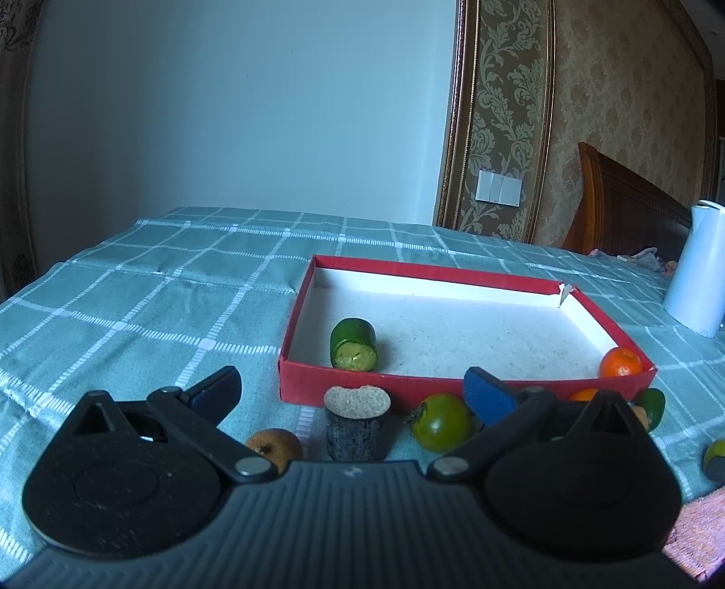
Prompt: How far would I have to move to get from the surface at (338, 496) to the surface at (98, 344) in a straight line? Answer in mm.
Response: 264 mm

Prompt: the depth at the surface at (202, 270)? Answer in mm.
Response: 369 mm

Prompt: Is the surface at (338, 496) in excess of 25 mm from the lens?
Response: Yes

